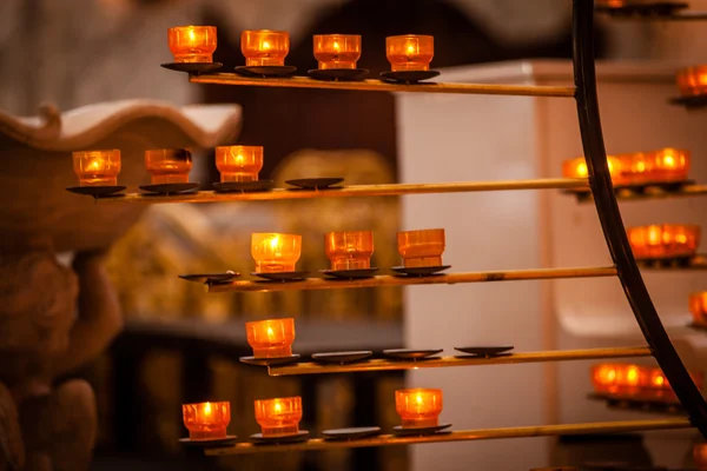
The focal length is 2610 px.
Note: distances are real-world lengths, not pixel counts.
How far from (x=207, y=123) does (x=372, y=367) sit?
59.5 inches

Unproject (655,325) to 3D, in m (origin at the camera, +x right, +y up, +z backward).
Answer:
(0.52, -0.15, -4.47)

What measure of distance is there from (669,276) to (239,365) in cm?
281

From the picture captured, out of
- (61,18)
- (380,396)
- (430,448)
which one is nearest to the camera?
(430,448)

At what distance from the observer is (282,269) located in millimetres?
4250

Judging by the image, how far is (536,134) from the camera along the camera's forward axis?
6.32 m

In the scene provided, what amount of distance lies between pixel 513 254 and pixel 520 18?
13.9 feet

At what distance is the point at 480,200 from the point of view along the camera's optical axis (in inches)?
254

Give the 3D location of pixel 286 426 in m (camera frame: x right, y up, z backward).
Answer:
(-0.11, -0.31, -4.30)

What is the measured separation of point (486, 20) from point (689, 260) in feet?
19.2

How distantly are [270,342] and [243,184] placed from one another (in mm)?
295

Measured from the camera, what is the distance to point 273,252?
166 inches

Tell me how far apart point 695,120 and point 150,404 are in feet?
11.7

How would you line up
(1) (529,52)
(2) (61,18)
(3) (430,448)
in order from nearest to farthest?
(3) (430,448), (1) (529,52), (2) (61,18)

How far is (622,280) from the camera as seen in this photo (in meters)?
4.46

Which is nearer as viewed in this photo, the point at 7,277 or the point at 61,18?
the point at 7,277

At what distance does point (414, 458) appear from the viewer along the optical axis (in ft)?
21.8

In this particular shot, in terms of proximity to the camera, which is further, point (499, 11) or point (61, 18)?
point (61, 18)

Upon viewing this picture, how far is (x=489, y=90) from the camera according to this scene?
169 inches

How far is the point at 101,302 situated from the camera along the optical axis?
248 inches

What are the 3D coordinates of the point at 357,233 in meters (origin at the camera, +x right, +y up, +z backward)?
(0.01, 0.00, -4.25)

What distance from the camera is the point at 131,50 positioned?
13.0 metres

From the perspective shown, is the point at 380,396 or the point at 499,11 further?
the point at 499,11
